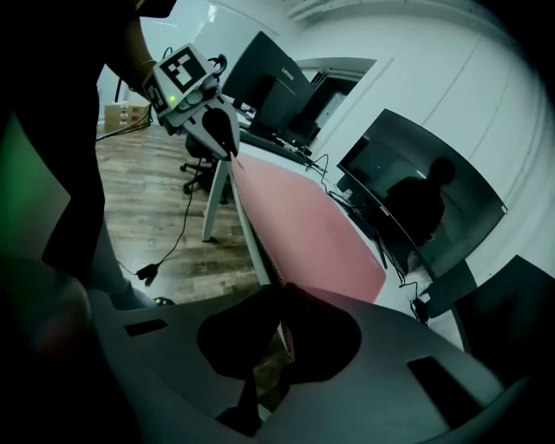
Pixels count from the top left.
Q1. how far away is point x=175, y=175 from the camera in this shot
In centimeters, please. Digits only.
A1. 108.1

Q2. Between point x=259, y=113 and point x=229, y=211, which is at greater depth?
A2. point x=229, y=211

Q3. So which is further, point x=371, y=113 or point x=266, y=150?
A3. point x=371, y=113

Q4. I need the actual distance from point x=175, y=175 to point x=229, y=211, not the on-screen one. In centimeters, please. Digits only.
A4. 69.6

